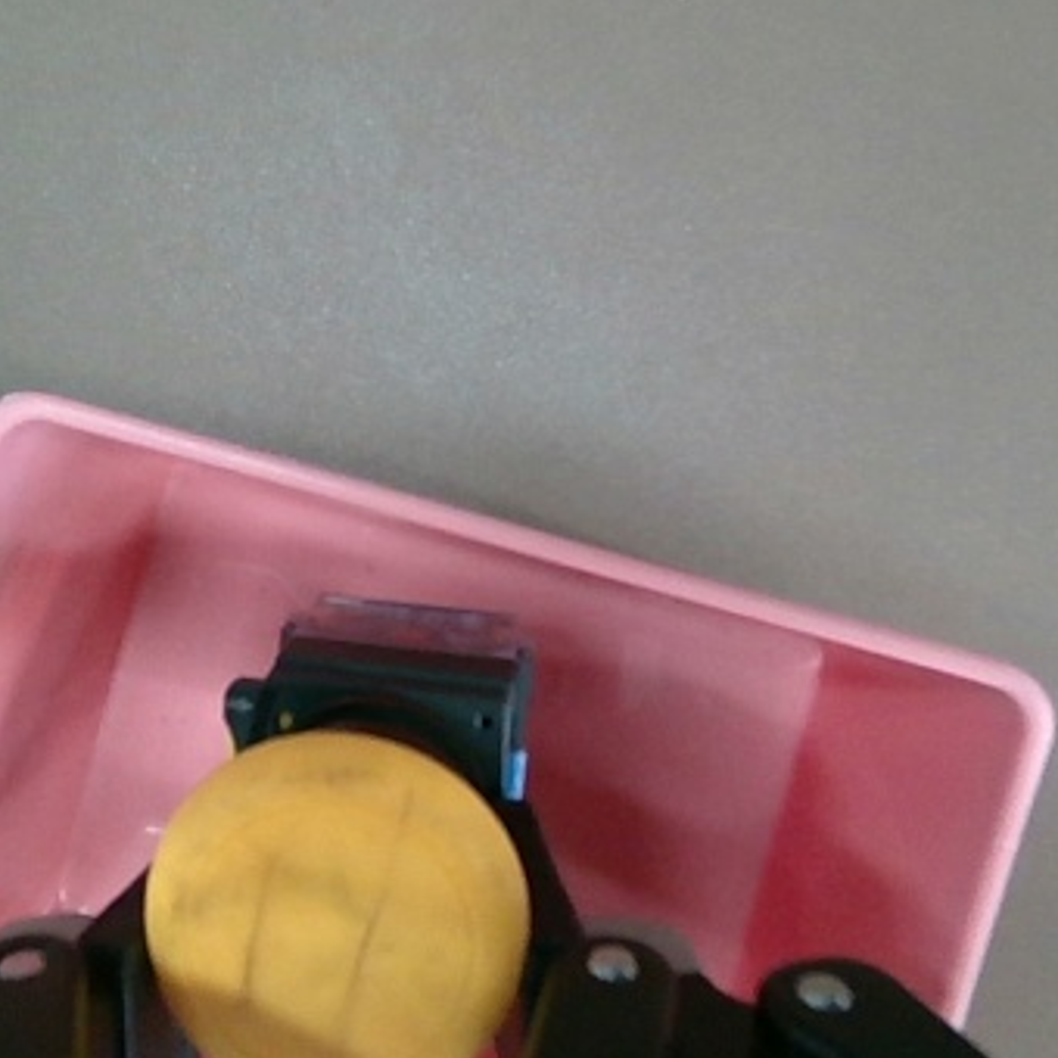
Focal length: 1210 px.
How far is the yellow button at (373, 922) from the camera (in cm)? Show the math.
Actual size ~ 3.8 cm
Edge pixels: (147, 922), (527, 922)
Apparent size = 527 - 147 = 380 px
Depth = focal length * actual size / apparent size = 1210 * 3.8 / 380 = 12.1 cm
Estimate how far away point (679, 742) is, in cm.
22.2
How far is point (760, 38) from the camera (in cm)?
22.1
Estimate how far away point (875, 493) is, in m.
0.222
